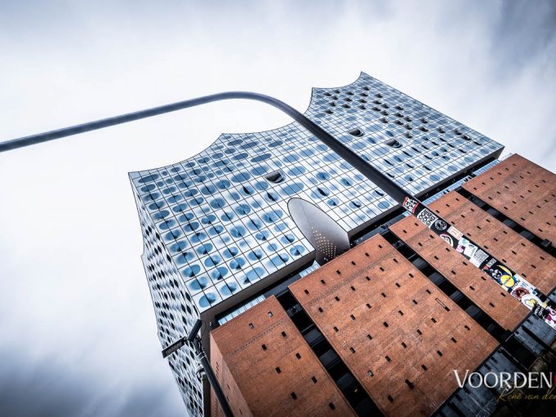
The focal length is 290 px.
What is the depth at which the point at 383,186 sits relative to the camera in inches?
208

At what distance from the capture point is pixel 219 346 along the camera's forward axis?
24.9 meters

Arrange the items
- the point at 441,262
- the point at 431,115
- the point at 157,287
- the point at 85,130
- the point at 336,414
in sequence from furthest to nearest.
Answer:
the point at 431,115 → the point at 157,287 → the point at 441,262 → the point at 336,414 → the point at 85,130

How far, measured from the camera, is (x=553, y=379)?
1170 inches

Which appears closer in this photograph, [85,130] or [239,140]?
[85,130]

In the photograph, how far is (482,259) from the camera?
33.9m

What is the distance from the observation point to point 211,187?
120 ft

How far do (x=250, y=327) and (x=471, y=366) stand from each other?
18.9 meters

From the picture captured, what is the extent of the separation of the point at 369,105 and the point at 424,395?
4588 cm

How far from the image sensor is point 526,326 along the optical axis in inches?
1292

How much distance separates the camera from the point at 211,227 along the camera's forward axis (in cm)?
3253

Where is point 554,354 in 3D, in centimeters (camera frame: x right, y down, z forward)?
(2650, 1416, 3143)

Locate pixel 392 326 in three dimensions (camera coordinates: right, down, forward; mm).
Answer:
(10041, 10551, 27586)

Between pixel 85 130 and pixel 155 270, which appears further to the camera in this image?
pixel 155 270

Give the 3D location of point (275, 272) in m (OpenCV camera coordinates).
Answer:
(-0.44, 6.66, 30.50)

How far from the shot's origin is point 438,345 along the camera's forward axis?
1065 inches

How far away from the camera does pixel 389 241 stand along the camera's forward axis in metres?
38.3

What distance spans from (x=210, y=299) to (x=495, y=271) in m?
30.7

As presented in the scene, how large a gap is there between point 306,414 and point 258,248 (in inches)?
595

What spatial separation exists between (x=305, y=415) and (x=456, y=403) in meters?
12.7

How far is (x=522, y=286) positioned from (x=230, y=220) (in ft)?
102

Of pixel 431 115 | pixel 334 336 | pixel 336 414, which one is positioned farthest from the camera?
pixel 431 115
